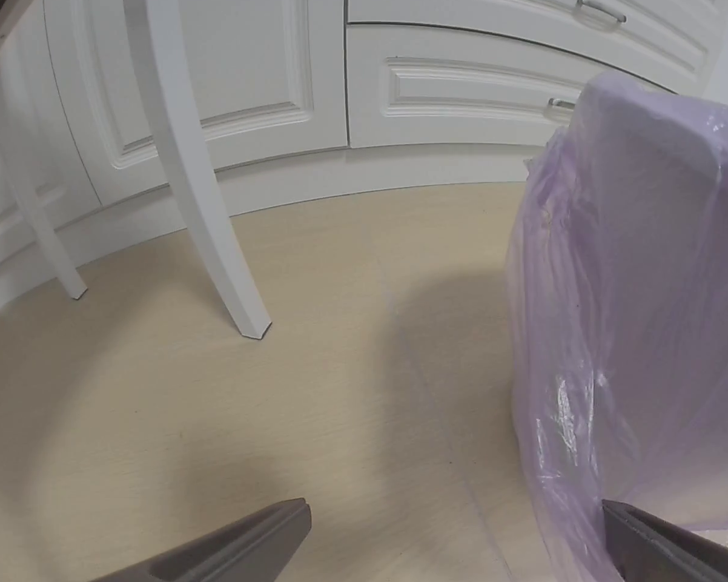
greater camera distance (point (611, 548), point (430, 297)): point (430, 297)
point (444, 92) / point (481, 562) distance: 585 millimetres
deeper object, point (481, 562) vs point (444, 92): point (444, 92)
